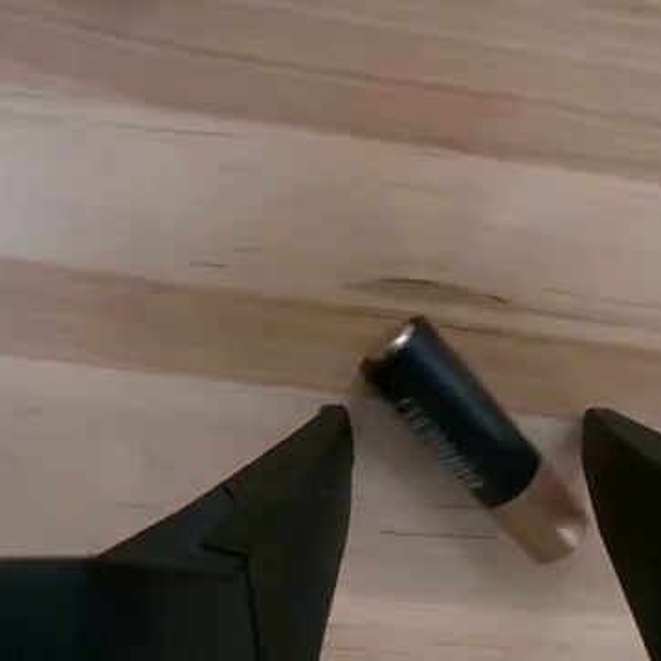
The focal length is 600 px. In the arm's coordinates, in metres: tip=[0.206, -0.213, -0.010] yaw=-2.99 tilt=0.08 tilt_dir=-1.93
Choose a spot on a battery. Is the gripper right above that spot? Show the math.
Battery: at (469, 441)
Spot straight below the gripper: (478, 433)
Gap right in the picture ≈ -0.004 m
Gap up in the picture ≈ 0.004 m
Picture right, in the arm's axes = (cos(yaw), sin(yaw)) = (cos(-2.99), sin(-2.99)) = (-0.989, -0.151)
Picture up, in the arm's axes = (-sin(yaw), cos(yaw)) = (0.151, -0.989)
Move = gap right × picture right + gap up × picture up = -0.004 × (-0.989, -0.151) + 0.004 × (0.151, -0.989) = (0.005, -0.003) m
Target = tip + move = (0.206, -0.213) + (0.005, -0.003) = (0.211, -0.216) m
Distance to move = √(0.005² + (-0.003)²) = 0.006 m
Lined up (within 0.02 m)? 0.006 < 0.02, so yes
